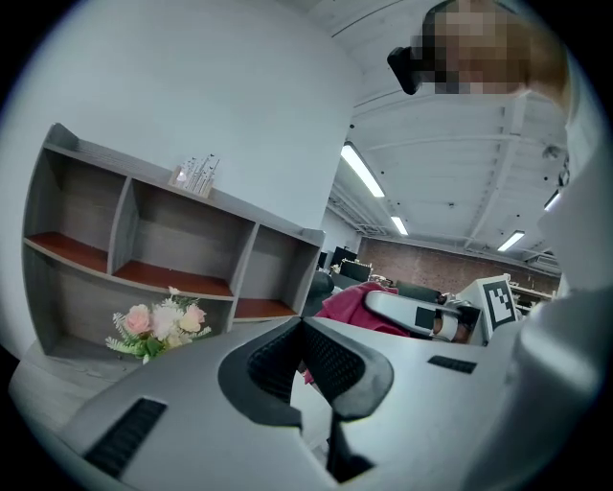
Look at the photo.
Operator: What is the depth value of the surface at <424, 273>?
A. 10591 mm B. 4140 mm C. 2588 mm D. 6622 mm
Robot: B. 4140 mm
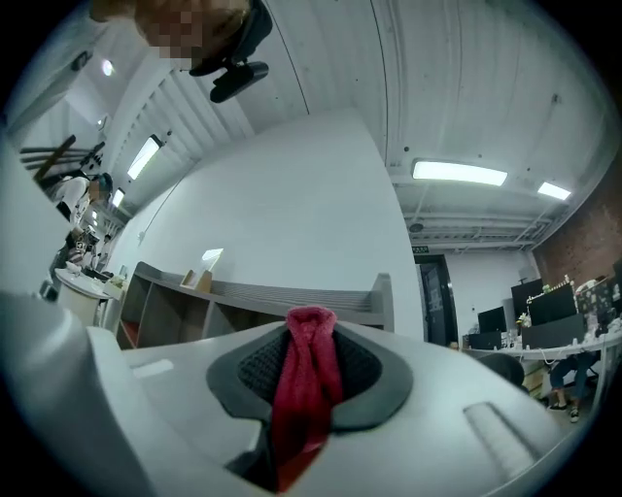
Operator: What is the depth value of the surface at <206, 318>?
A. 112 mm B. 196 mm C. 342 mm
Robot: B. 196 mm
